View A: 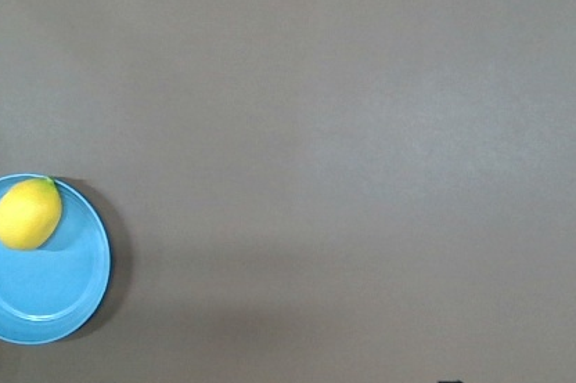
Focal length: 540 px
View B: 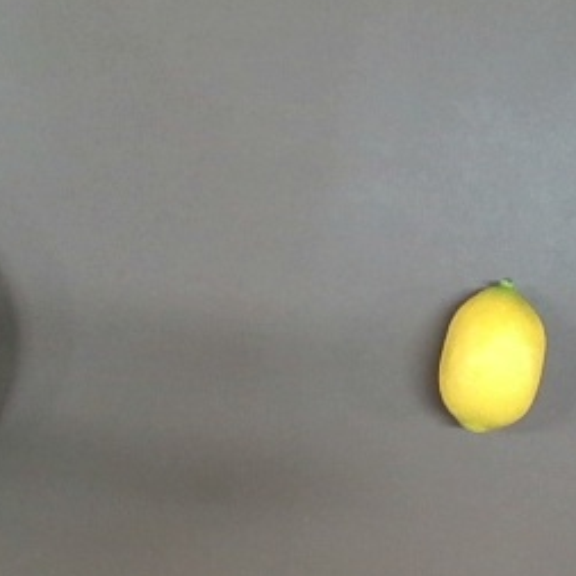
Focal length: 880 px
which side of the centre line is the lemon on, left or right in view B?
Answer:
right
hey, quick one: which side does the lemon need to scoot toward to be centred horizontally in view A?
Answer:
right
